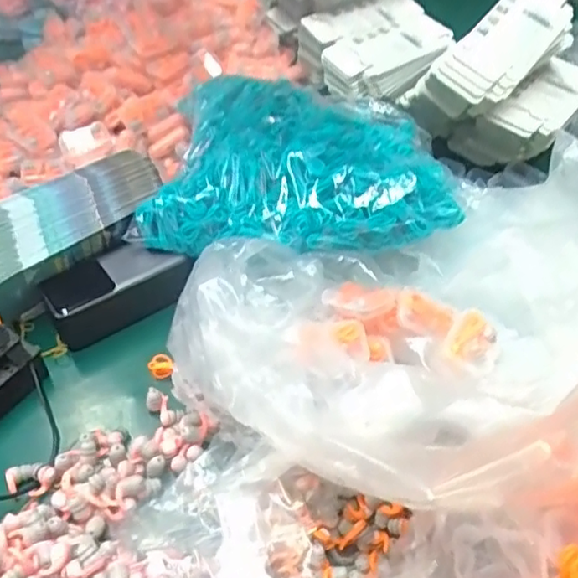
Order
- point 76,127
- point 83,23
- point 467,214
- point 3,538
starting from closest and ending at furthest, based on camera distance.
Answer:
point 3,538 < point 467,214 < point 76,127 < point 83,23

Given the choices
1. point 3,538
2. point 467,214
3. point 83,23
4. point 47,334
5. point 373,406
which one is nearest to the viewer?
point 373,406

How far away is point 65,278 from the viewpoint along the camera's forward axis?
547mm

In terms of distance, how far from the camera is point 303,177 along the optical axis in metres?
0.541

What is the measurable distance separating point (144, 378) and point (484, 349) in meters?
0.280

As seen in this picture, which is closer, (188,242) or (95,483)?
(95,483)

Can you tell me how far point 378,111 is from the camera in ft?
2.127

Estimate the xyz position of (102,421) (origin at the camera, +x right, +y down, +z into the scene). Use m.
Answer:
(-0.155, 0.111, 0.510)

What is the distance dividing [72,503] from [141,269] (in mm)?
207

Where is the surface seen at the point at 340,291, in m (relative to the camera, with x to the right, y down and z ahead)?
(0.040, 0.002, 0.473)

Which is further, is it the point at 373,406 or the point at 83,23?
the point at 83,23

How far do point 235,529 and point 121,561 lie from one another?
81 mm

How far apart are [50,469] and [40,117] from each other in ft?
1.321

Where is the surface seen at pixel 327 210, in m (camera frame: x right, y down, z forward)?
(0.033, -0.067, 0.522)

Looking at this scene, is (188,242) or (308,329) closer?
(308,329)

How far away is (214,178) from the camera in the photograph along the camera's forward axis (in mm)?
537

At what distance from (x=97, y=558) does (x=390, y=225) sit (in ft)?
1.099

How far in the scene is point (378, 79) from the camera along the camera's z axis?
72.0 cm

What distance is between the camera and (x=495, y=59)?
2.174ft

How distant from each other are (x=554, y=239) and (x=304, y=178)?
0.215m

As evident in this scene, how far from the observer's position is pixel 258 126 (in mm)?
595

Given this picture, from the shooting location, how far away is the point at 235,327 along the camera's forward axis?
41.0 centimetres

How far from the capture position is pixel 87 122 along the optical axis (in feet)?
2.211
